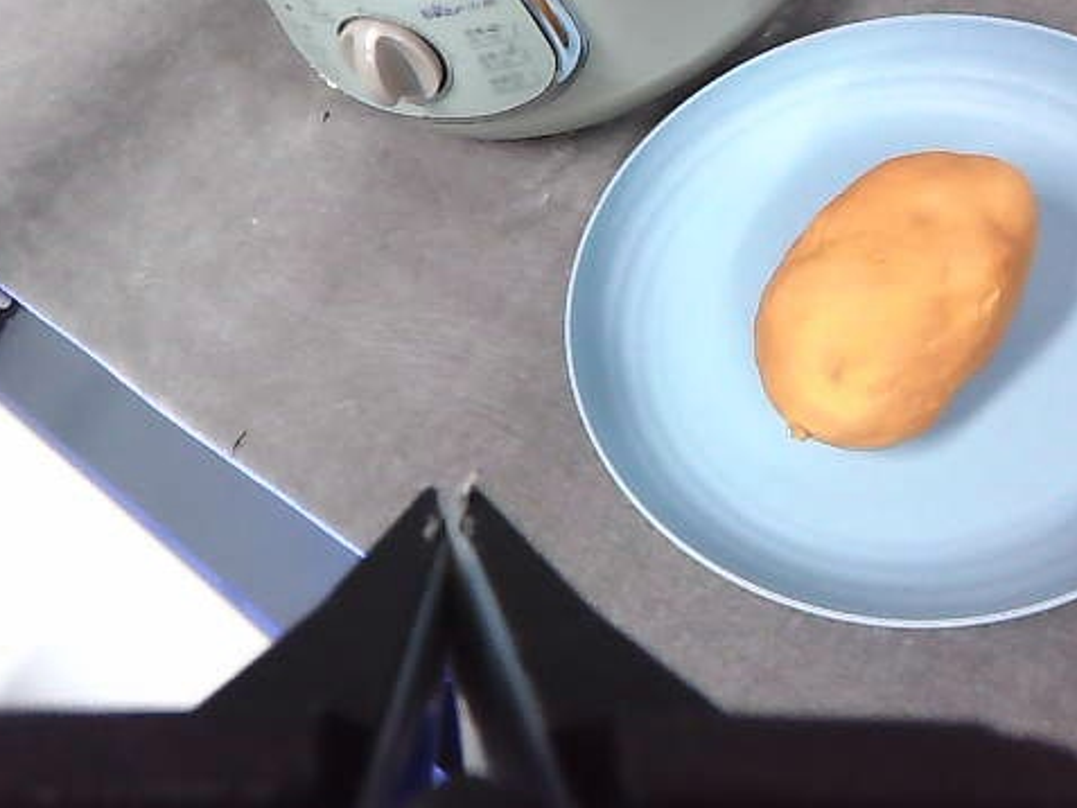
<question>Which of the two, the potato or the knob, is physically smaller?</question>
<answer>knob</answer>
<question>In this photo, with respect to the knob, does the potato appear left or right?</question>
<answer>right</answer>
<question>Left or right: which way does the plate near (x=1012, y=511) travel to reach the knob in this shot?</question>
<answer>left</answer>
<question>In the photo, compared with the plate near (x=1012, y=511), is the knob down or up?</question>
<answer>up</answer>
